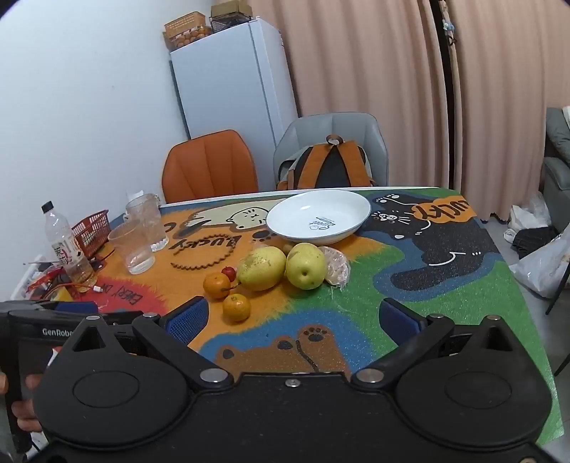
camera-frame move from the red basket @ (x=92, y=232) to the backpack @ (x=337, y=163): 81 centimetres right, 25 centimetres up and 25 centimetres forward
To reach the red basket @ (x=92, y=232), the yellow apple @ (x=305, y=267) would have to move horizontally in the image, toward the left.
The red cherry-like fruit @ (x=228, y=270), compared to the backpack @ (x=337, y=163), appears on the left side in the image.
